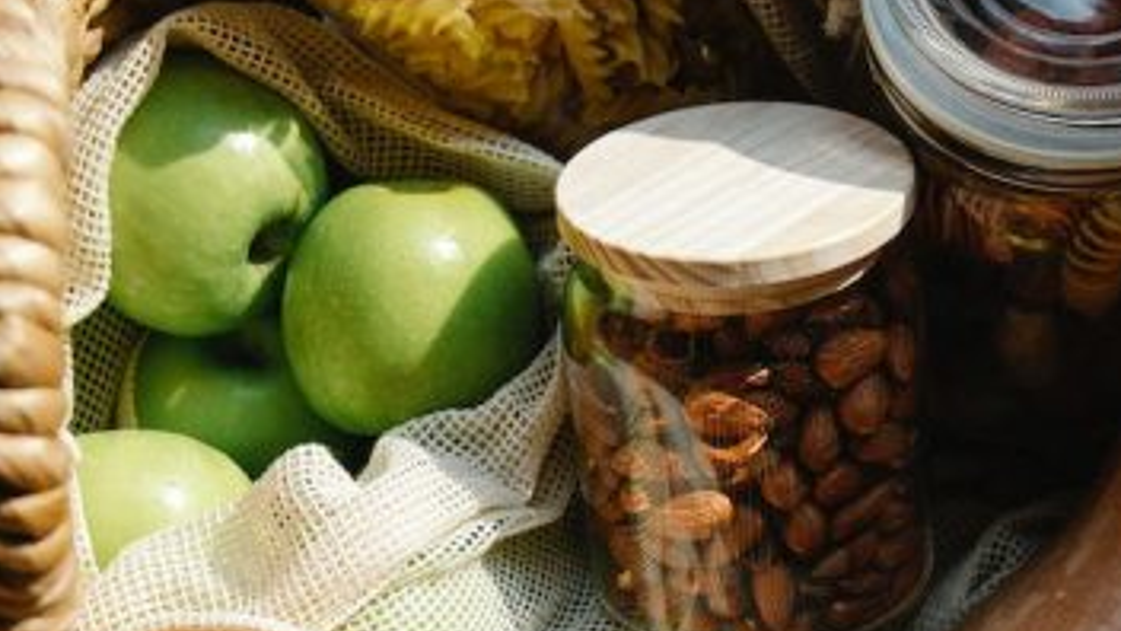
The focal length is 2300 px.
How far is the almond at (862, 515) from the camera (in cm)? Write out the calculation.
Edge pixels: (834, 536), (898, 491)
Actual size ≈ 2.7 cm
Size in pixels = sqrt((898 - 834)^2 + (536 - 491)^2) = 78 px
Distance = focal length * actual size / size in pixels = 2300 * 2.7 / 78 = 79.6 cm
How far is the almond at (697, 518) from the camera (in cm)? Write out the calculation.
Edge pixels: (652, 524), (734, 506)
Actual size ≈ 2.9 cm
Size in pixels = sqrt((734 - 652)^2 + (524 - 506)^2) = 84 px
Distance = focal length * actual size / size in pixels = 2300 * 2.9 / 84 = 79.4 cm
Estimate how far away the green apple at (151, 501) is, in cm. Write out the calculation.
Edge pixels: (75, 480), (251, 480)
Actual size ≈ 6.2 cm
Size in pixels = 251 - 75 = 176 px
Distance = focal length * actual size / size in pixels = 2300 * 6.2 / 176 = 81.0 cm
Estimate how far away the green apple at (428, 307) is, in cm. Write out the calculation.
Edge pixels: (279, 307), (544, 307)
Actual size ≈ 9.6 cm
Size in pixels = 544 - 279 = 265 px
Distance = focal length * actual size / size in pixels = 2300 * 9.6 / 265 = 83.3 cm
